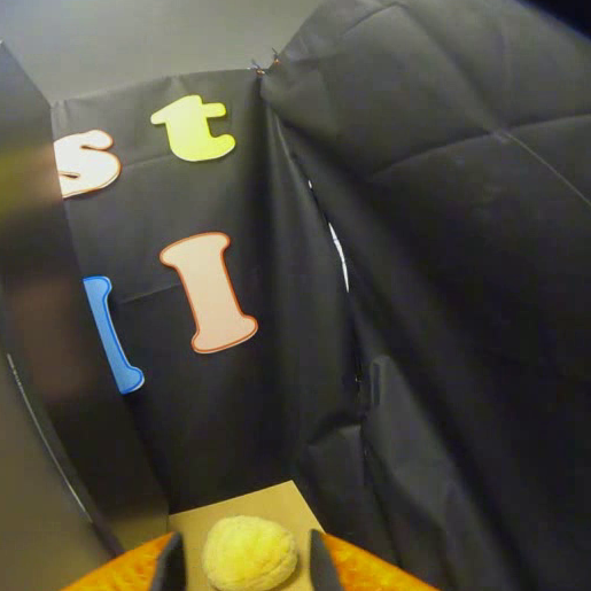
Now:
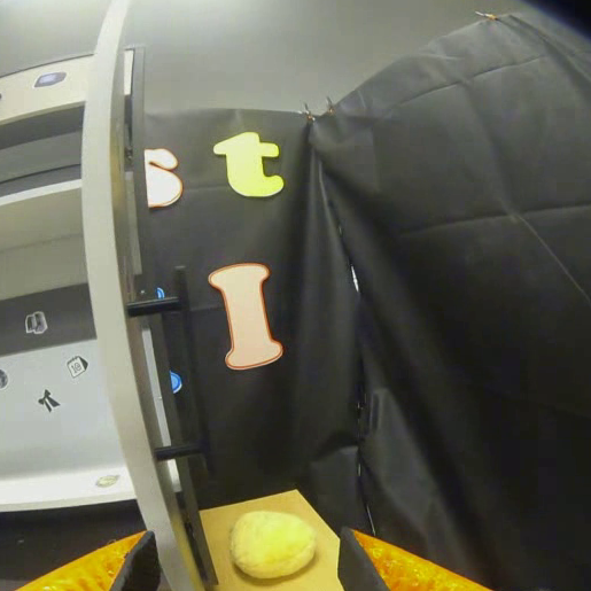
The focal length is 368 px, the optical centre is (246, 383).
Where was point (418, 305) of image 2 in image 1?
[404, 258]
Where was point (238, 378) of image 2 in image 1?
[211, 361]
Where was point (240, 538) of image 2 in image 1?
[209, 551]
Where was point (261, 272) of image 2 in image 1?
[220, 241]
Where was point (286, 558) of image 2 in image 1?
[258, 575]
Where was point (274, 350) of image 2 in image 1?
[248, 326]
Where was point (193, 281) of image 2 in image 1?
[144, 264]
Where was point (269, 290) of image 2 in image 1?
[232, 260]
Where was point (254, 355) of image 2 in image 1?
[224, 334]
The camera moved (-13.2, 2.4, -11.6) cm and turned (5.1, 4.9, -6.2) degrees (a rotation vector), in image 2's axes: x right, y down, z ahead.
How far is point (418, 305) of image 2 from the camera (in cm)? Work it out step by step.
Same point in image 1: (404, 258)
Lens distortion: too large to triangulate
Depth ≈ 78.3 cm
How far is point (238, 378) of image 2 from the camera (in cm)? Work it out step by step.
Same point in image 1: (211, 361)
Lens distortion: small
Corrected for the turn = (211, 361) rotated by (-5.1, -4.9, 6.2) degrees = (180, 388)
Shift in x = 180 - 238 = -58 px
Pixels from centre = 180 - 246 = -66 px
Depth = (focal length * move right - pixels from centre * move ahead) / shift = (368 * (-13.2) - (-66) * (-11.6)) / (-58) = (-4857.6 - 765.6) / (-58) = -5623.2 / (-58) = 97.0 cm
